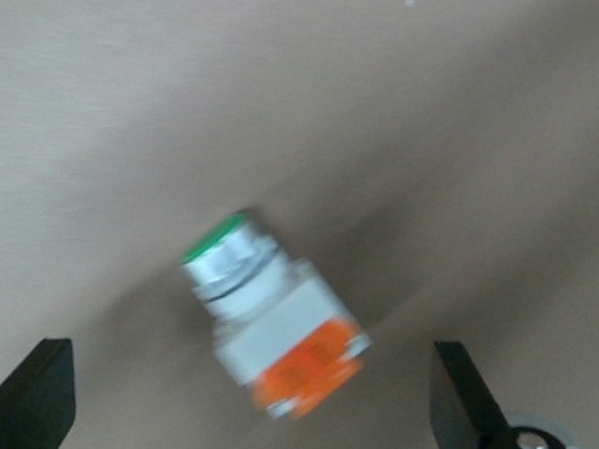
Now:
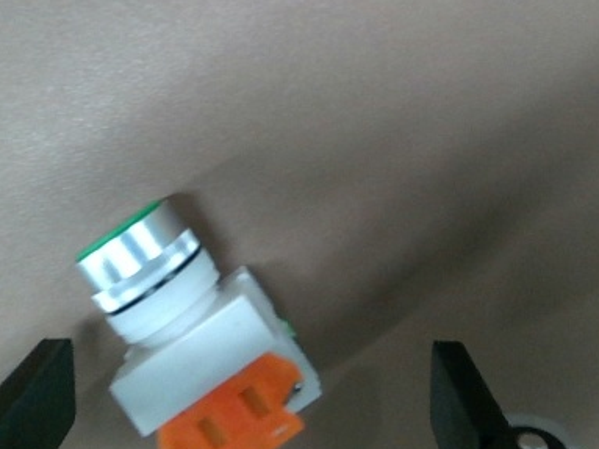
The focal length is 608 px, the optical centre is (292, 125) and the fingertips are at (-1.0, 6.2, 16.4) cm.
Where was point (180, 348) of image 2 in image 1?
[267, 320]
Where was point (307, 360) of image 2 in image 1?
[357, 321]
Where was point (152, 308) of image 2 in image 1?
[246, 293]
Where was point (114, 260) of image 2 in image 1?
[215, 261]
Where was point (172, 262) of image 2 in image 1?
[258, 259]
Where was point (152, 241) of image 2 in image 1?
[243, 245]
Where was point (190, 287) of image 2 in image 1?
[272, 276]
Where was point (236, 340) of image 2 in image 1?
[308, 311]
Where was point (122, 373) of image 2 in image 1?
[223, 342]
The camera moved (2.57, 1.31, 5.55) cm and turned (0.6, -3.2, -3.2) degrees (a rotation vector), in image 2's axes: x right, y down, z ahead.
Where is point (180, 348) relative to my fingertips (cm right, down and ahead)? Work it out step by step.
Same point in image 1: (267, 320)
Lens distortion: small
Corrected for the turn = (267, 320) rotated by (-0.6, 3.2, 3.2) degrees = (290, 326)
Parallax in x = 290 − 180 = 110 px
Pixels from centre = 290 − 292 = -2 px
Depth = (focal length × move right − pixels from centre × move ahead) ÷ parallax = (608 × 2.57 − (-2) × 5.55) ÷ 110 = (1562.56 − (-11.1)) ÷ 110 = 1573.66 ÷ 110 = 14.3 cm
Right of the camera = (x − centre x) × depth ÷ focal length = (180 − 292) × 14.3 ÷ 608 = -2.6 cm
Down from the camera = (y − centre y) × depth ÷ focal length = (348 − 125) × 14.3 ÷ 608 = 5.2 cm
Offset = (right, down, depth) − fingertips = (-2.6, 5.2, 14.3) − (-1.0, 6.2, 16.4) = (-1.6, -1.0, -2.1) cm
Between the fingers? maybe
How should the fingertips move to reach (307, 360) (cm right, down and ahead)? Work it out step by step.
Same point in image 1: (357, 321)
Lens distortion: small
Corrected for the turn = (357, 321) rotated by (-0.6, 3.2, 3.2) degrees = (380, 334)
Parallax in x = 380 − 307 = 73 px
Pixels from centre = 380 − 292 = 88 px
Depth = (focal length × move right − pixels from centre × move ahead) ÷ parallax = (608 × 2.57 − 88 × 5.55) ÷ 73 = (1562.56 − 488.4) ÷ 73 = 1074.16 ÷ 73 = 14.7 cm
Right of the camera = (x − centre x) × depth ÷ focal length = (307 − 292) × 14.7 ÷ 608 = 0.4 cm
Down from the camera = (y − centre y) × depth ÷ focal length = (360 − 125) × 14.7 ÷ 608 = 5.7 cm
Offset = (right, down, depth) − fingertips = (0.4, 5.7, 14.7) − (-1.0, 6.2, 16.4) = (1.4, -0.5, -1.7) cm
Between the fingers? yes
